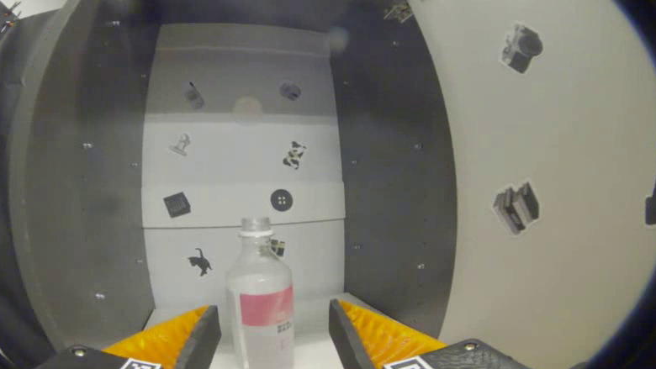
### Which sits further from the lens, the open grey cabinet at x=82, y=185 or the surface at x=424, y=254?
Looks like the surface at x=424, y=254.

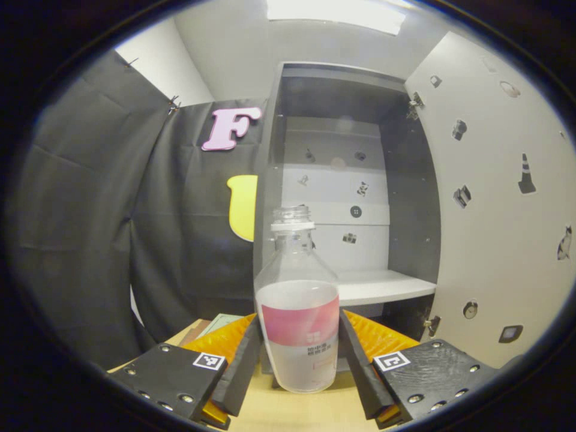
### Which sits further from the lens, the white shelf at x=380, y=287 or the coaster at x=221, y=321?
Looks like the coaster.

